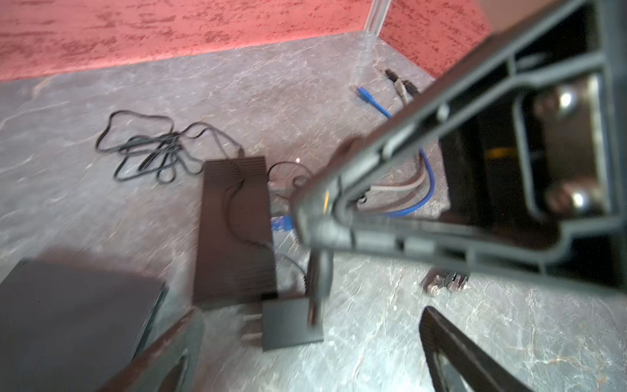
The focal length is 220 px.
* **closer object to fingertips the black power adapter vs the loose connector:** the black power adapter
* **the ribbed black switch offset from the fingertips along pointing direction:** 110mm
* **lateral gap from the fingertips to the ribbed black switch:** left: 70mm
